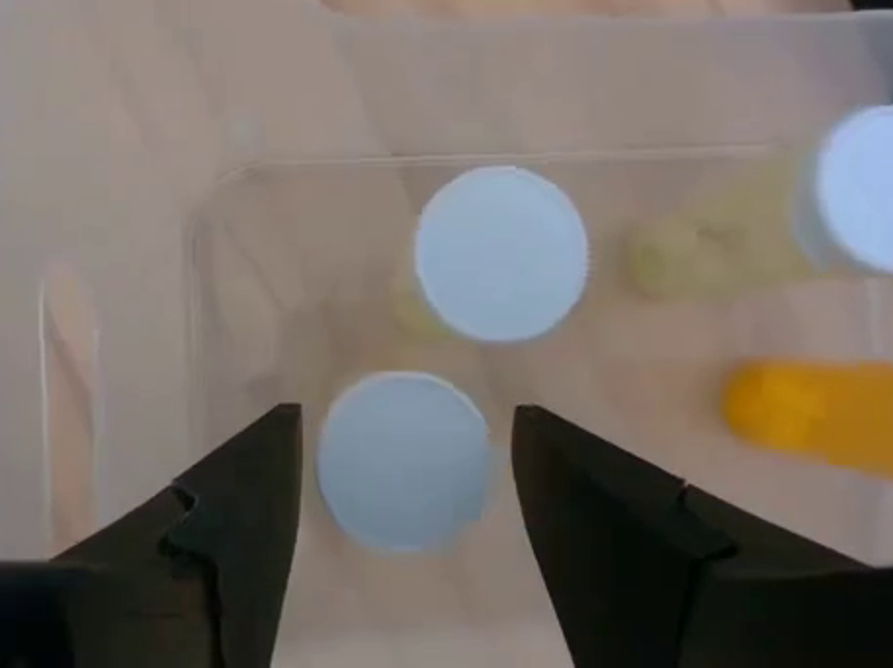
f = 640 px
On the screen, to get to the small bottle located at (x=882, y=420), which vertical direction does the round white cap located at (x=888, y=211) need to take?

down

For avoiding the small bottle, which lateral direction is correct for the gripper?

left

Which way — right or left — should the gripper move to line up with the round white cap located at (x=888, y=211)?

right

